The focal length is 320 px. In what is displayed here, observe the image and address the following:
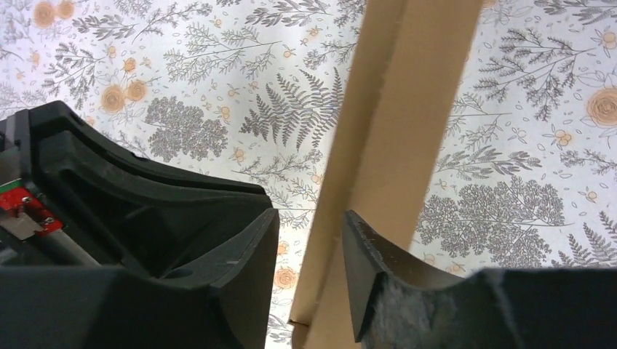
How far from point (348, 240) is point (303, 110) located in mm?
293

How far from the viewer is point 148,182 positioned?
145mm

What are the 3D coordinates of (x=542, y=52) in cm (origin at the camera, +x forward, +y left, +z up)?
(33.6, -24.9, 13.5)

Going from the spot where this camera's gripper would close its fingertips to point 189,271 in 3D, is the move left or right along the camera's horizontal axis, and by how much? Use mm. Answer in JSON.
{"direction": "left", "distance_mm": 29}

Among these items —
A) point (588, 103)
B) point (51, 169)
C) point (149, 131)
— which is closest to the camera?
point (51, 169)

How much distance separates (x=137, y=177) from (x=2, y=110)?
0.56m

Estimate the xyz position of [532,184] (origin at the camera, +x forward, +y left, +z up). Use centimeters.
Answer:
(34.0, -24.1, -0.7)

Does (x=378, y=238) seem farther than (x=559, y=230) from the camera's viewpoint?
No

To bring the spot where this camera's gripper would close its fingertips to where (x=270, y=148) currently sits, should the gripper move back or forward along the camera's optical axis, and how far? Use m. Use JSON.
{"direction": "forward", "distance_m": 0.253}

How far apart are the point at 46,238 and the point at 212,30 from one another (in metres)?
0.38

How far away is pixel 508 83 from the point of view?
0.34m

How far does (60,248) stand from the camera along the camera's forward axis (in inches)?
4.50

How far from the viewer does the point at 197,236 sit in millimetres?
169

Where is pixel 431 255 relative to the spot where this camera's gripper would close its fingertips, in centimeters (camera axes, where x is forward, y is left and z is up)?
(21.4, -14.0, -7.2)

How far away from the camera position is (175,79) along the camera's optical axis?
42.9cm

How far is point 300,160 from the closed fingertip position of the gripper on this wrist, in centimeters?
24.9

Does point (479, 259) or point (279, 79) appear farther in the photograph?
point (279, 79)

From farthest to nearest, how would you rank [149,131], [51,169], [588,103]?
[149,131], [588,103], [51,169]

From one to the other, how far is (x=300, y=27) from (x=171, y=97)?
0.20 meters

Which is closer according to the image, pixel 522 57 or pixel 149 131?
pixel 522 57

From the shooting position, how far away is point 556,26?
0.33m

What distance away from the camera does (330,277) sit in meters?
0.18

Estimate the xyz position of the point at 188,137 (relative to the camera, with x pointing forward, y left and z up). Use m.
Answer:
(0.427, 0.168, 0.055)

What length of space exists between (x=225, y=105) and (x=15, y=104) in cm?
36.1

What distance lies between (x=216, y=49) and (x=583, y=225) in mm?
479

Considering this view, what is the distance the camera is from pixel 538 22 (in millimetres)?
336

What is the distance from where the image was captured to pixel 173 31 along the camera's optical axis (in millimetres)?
429
